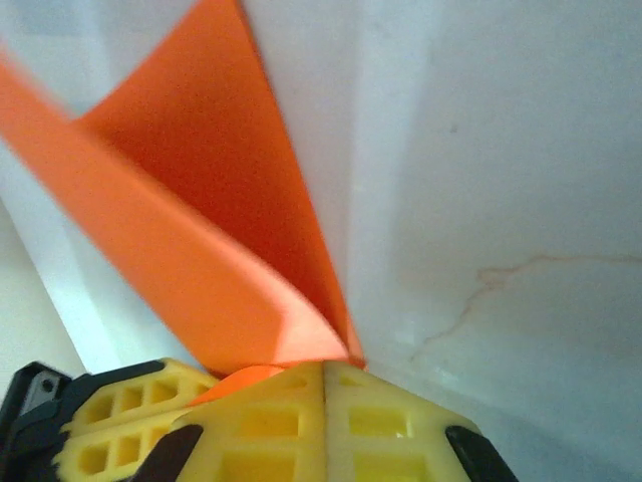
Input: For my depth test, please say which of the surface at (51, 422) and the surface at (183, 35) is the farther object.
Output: The surface at (51, 422).
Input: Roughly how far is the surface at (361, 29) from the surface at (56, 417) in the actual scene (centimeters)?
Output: 17 cm.
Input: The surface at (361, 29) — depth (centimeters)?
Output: 6 cm.
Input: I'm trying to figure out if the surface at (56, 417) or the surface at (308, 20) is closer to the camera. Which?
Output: The surface at (308, 20).
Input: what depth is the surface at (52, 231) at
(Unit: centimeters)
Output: 35 cm.
